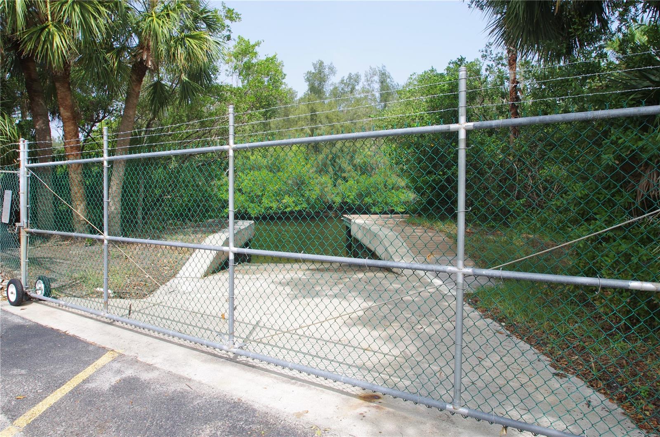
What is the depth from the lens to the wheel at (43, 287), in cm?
543.6
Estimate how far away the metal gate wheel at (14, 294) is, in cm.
515.8
